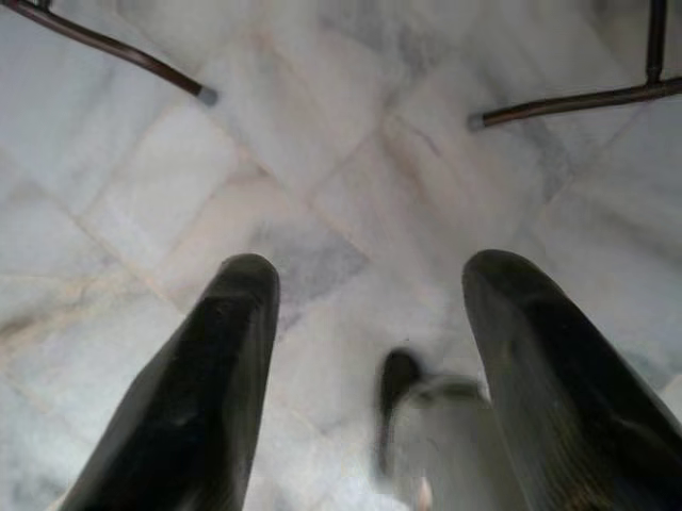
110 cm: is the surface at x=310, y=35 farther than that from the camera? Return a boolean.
false
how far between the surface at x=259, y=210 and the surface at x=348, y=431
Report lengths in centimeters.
36.2 cm
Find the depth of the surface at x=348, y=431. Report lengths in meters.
0.644 m
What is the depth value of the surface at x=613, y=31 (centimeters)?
76.9 cm
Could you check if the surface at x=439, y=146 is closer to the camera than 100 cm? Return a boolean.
true
